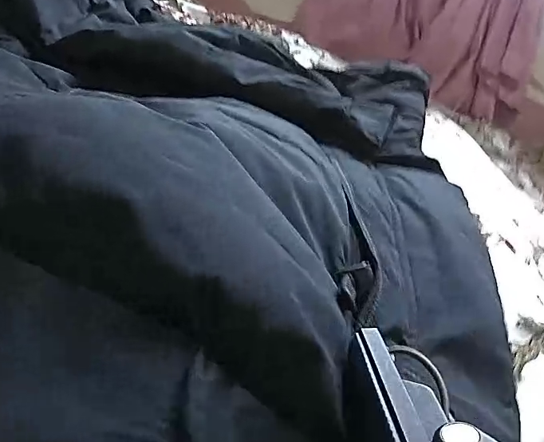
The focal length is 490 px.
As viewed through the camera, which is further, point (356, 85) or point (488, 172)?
point (488, 172)

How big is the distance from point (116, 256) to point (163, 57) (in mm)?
275

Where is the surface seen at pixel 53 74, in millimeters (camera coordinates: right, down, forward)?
(-153, -103, 311)

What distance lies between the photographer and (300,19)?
135.5cm

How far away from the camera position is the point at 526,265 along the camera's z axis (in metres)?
0.382

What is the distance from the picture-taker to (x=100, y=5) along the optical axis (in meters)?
0.461

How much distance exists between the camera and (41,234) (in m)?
0.109

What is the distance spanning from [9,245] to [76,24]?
0.383m

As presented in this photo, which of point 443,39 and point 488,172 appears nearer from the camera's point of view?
point 488,172

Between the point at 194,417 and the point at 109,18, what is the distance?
47.5 cm

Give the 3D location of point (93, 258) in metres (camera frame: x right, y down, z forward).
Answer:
(-0.042, 0.009, 0.111)

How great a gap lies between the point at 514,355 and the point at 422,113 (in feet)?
0.990

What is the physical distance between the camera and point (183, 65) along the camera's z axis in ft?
1.138

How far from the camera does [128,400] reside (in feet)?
0.320

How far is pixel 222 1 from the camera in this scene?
140.1cm

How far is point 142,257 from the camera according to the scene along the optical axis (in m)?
0.110

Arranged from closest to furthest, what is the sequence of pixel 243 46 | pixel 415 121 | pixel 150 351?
pixel 150 351
pixel 243 46
pixel 415 121

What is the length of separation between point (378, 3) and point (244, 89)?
1.089m

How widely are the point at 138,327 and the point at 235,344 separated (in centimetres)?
2.3

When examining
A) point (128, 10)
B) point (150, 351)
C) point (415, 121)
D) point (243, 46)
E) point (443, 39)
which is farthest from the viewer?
point (443, 39)

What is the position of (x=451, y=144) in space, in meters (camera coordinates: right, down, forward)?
(0.244, -0.103, 0.630)

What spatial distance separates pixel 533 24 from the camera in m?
1.176

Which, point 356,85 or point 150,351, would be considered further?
point 356,85
